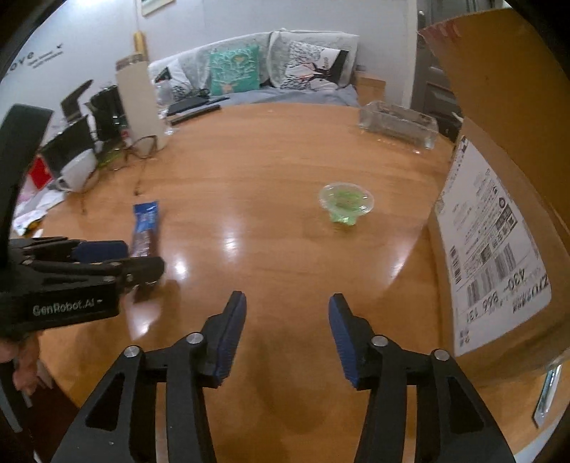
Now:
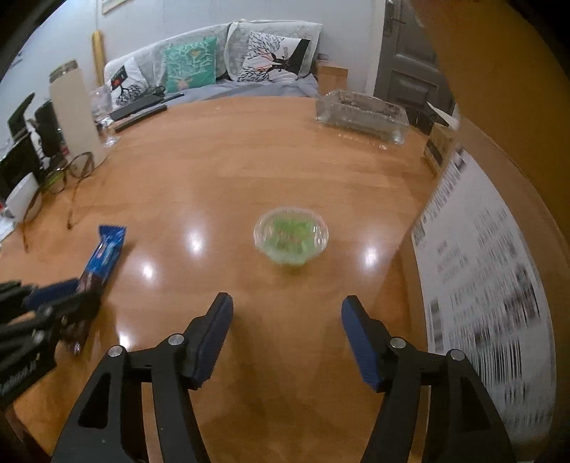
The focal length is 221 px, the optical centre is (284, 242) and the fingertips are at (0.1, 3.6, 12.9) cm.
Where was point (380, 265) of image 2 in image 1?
[410, 240]
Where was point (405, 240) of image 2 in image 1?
[430, 216]
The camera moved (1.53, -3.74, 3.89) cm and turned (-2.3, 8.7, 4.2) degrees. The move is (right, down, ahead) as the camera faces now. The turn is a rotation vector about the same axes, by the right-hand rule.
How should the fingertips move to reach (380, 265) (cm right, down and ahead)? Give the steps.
Same point in image 1: (410, 240)
Lens distortion: too large to triangulate
Depth by eye ≈ 14.9 cm
Right of the camera ≈ 7.0 cm
Down from the camera ≈ 1.6 cm
From the fingertips = (right, down, depth) - fingertips = (7.0, 1.6, 14.9) - (0.1, 3.6, 12.9) = (6.9, -2.0, 2.0) cm
Between the fingers? no
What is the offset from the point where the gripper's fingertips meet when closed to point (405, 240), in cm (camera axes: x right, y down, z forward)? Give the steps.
Same point in image 1: (430, 216)
Lens distortion: too large to triangulate
Depth by eye ≈ 14.0 cm
Right of the camera ≈ 8.6 cm
Down from the camera ≈ -0.2 cm
From the fingertips = (right, down, depth) - fingertips = (8.6, -0.2, 14.0) - (0.1, 3.6, 12.9) = (8.5, -3.8, 1.1) cm
Between the fingers? no
